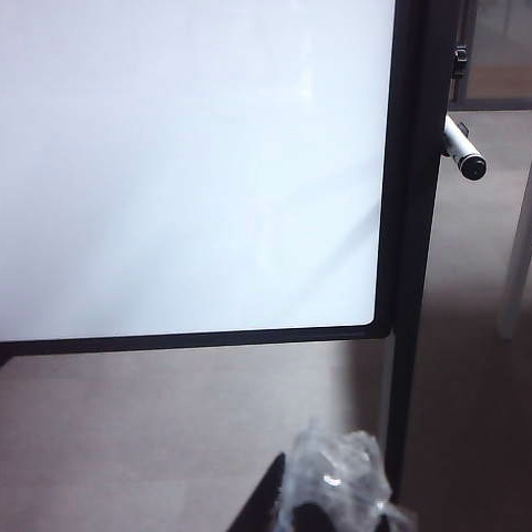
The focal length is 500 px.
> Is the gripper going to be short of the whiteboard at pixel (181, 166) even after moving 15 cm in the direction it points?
yep
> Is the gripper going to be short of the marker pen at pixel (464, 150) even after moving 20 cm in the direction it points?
yep
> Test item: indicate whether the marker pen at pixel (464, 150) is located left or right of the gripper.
right
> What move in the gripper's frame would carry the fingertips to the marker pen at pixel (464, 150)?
8.4 cm right, then 2.6 cm down, then 25.8 cm forward
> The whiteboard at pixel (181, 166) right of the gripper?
nope
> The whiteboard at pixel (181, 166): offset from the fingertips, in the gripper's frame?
10.9 cm left, then 4.6 cm down, then 27.5 cm forward
